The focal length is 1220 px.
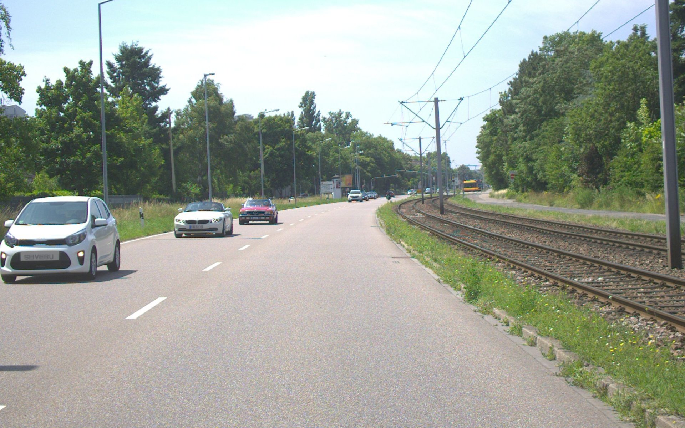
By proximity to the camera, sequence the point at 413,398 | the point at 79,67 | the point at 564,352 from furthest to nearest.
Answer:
the point at 79,67
the point at 564,352
the point at 413,398

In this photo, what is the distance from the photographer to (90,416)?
26.4 ft

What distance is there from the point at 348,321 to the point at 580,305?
9.17 feet

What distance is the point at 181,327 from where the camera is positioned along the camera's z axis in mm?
13417

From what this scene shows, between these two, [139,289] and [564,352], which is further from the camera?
[139,289]

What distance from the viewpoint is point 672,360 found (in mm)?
9675

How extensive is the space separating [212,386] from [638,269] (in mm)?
12974

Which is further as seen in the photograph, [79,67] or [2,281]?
[79,67]

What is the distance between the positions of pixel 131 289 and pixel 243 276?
2.78m

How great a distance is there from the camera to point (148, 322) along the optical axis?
13.9 m

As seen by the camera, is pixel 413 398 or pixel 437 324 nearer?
pixel 413 398

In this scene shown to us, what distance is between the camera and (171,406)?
8.44 metres

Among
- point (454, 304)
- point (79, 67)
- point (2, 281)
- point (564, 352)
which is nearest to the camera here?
point (564, 352)

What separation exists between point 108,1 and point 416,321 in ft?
103

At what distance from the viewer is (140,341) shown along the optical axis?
39.7 ft

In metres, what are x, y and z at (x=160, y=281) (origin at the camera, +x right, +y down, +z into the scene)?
(-2.92, 1.16, 19.87)

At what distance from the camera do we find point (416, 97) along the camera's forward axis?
256ft

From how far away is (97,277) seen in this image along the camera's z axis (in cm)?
2118

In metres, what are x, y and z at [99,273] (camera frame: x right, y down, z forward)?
(-4.39, 1.15, 22.25)

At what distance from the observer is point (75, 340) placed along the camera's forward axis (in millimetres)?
11996

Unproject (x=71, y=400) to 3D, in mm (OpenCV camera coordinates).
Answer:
(-1920, 1357, 8749)

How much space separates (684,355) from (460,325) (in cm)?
339

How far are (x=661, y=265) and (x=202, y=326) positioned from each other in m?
11.1
